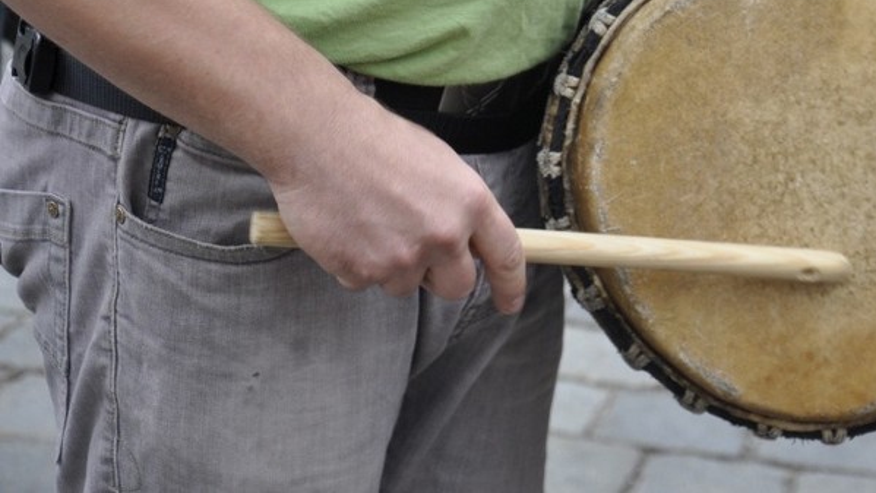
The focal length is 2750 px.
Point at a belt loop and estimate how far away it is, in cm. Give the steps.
Location: (34, 59)
Edges: (21, 19), (40, 92)
Apparent size = √((40 − 21)² + (92 − 19)²) = 75 px
Real size ≈ 5.0 cm
Distance = focal length × real size ÷ apparent size = 2750 × 5.0 ÷ 75 = 183.3 cm
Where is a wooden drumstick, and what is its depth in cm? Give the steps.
Location: (638, 255)
Edges: (252, 228), (848, 268)
Apparent size = √((848 − 252)² + (268 − 228)²) = 597 px
Real size ≈ 39.9 cm
Distance = focal length × real size ÷ apparent size = 2750 × 39.9 ÷ 597 = 183.8 cm
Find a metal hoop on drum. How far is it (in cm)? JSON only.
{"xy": [816, 161], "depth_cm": 190.7}
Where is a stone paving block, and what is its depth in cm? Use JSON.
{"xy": [856, 452], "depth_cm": 294.2}
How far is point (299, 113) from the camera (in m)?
1.694
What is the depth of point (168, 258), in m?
1.786
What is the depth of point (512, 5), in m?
1.827
